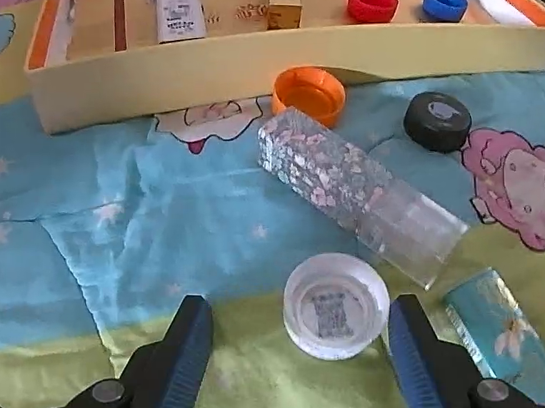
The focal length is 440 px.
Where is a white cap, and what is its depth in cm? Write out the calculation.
Location: (334, 297)
Edge pixels: (336, 253), (336, 359)
Span in pixels = 359 - 253 = 106 px
Physical span ~ 3.1 cm
Distance from the camera = focal length * physical span / span in pixels = 440 * 3.1 / 106 = 12.9 cm
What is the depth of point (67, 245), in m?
0.13
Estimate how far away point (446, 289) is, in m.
0.14
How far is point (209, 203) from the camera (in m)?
0.15
